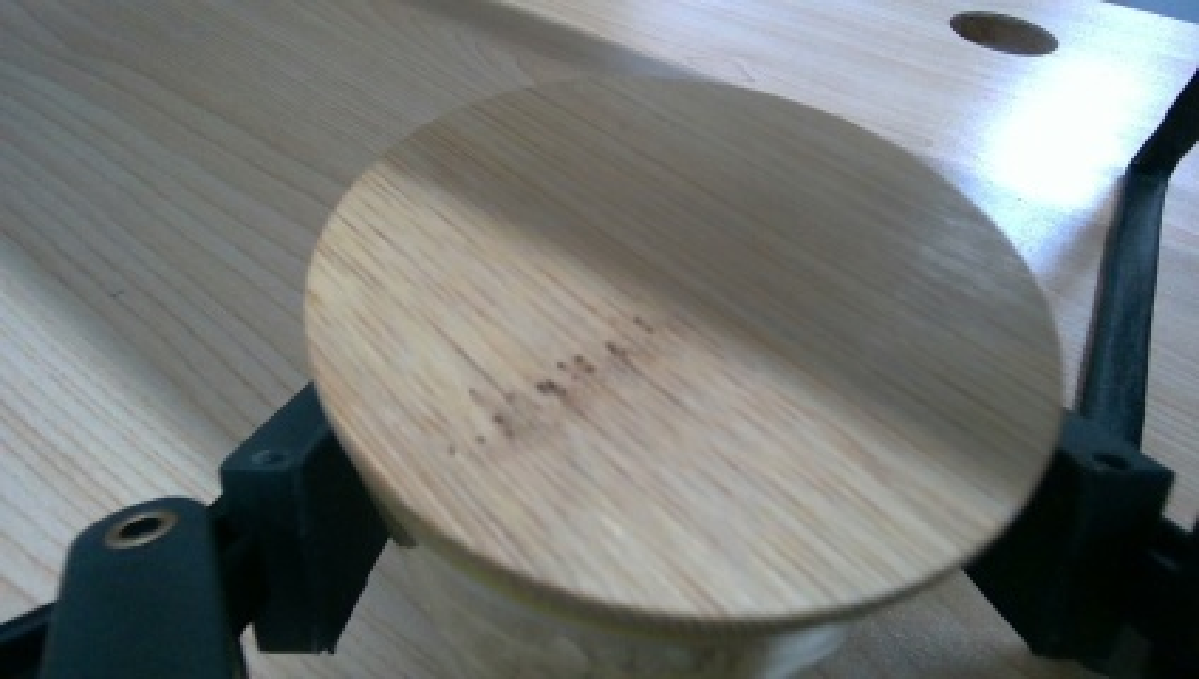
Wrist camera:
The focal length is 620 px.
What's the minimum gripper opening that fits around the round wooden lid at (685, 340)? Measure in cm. 6 centimetres.
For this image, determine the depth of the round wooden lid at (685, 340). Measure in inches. 2 inches.
